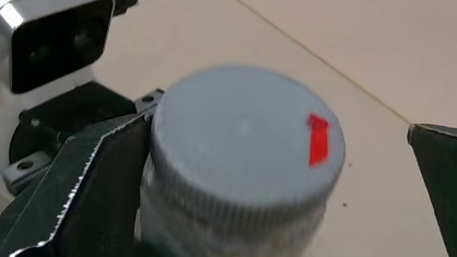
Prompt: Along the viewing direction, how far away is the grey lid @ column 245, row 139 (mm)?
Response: About 98 mm.

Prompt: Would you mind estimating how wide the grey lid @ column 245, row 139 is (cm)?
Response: About 4.4 cm.

